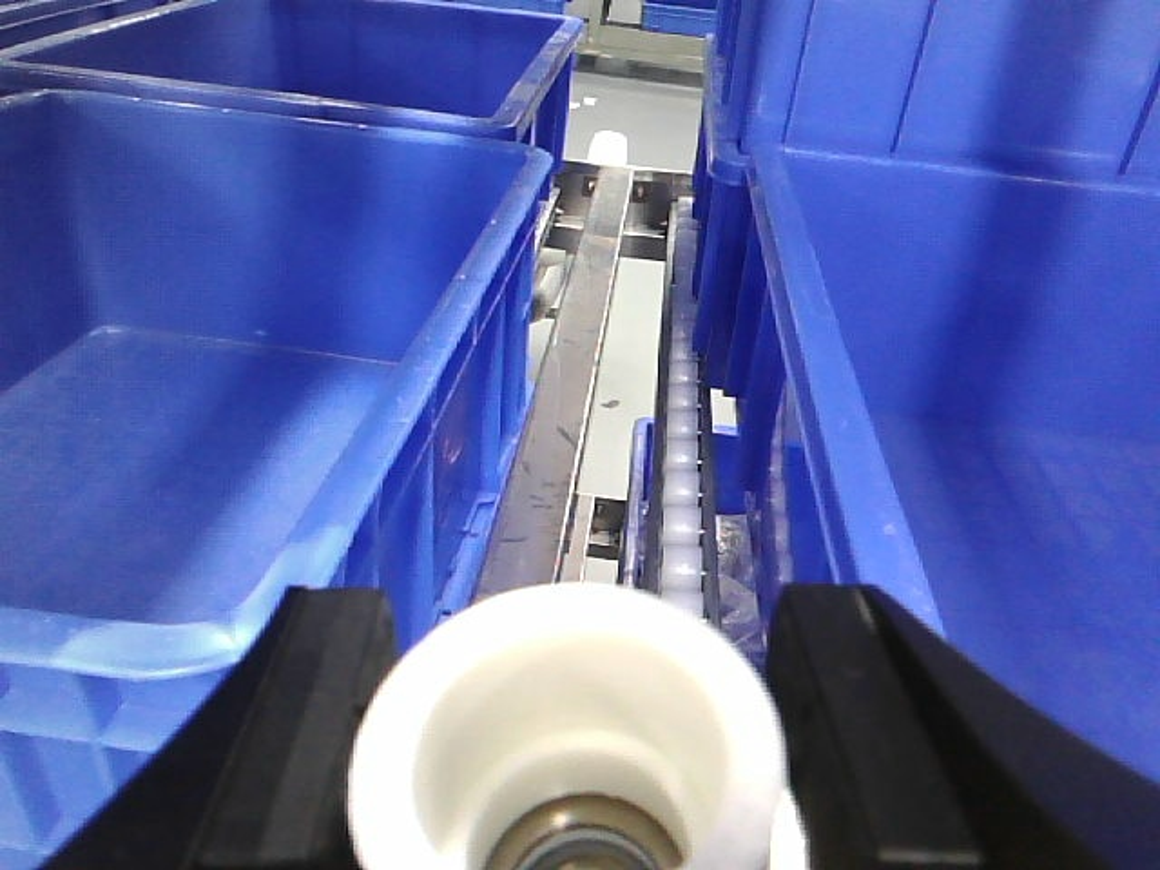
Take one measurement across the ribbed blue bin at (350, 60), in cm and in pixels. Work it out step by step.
Real size ≈ 38.4 cm
Edges: (94, 27), (568, 89)
Size in the image = √((568 − 94)² + (89 − 27)²) = 478 px
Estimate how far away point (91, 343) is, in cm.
60.2
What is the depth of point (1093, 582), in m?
0.466
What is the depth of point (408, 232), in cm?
57.3
